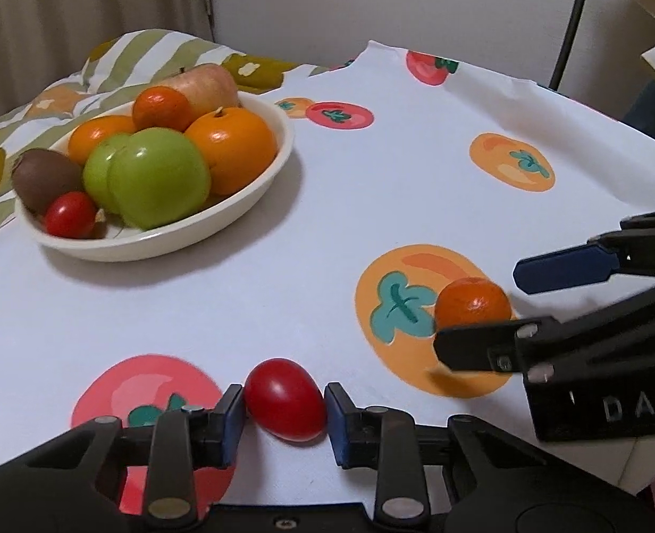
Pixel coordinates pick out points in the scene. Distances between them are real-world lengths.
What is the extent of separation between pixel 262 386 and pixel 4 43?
1.330 m

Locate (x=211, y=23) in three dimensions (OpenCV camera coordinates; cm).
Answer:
(-40.1, -91.9, 123.4)

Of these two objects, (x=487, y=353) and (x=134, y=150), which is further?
(x=134, y=150)

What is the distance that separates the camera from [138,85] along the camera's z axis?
73.0cm

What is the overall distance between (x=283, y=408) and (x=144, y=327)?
9.6 centimetres

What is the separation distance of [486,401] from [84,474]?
16.5 centimetres

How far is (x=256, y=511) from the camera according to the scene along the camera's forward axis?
58mm

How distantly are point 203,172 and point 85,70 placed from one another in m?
1.108

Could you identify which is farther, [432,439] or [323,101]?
[323,101]

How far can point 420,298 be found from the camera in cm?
20.7

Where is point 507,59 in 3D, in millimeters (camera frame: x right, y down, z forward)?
(396, -448, 706)

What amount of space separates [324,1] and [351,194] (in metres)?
0.940

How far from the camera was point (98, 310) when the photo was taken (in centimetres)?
19.1

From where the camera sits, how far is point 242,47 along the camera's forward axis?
122.3cm

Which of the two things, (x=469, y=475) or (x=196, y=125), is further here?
(x=196, y=125)

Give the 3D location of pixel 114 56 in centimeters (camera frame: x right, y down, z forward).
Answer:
(-56.3, -60.0, 86.9)

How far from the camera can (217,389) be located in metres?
0.165

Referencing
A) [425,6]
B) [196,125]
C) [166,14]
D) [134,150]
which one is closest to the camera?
[134,150]

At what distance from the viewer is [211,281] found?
20.8 centimetres

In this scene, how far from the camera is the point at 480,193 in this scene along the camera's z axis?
278mm

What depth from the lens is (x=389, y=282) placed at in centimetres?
21.4

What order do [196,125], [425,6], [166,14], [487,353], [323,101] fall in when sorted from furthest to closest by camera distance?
[166,14] → [425,6] → [323,101] → [196,125] → [487,353]
